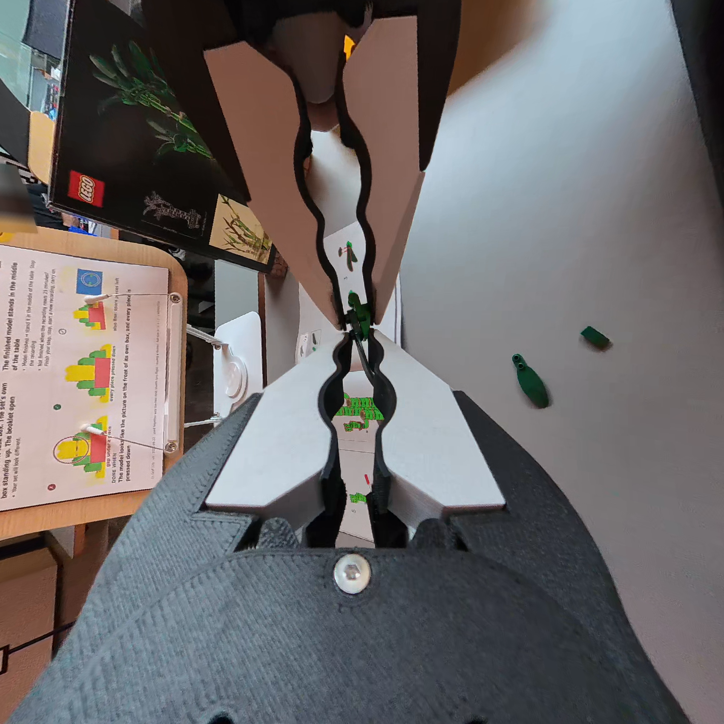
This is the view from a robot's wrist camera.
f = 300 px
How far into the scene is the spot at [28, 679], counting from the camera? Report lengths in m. Estimated at 4.523 m.
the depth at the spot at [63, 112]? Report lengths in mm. The depth is 275 mm.
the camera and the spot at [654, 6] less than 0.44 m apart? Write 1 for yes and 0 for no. 1
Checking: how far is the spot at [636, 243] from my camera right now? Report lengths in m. Depth: 0.218 m.
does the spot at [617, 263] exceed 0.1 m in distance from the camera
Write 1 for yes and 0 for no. 1
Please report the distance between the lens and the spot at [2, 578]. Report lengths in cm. Around 437.0 cm.
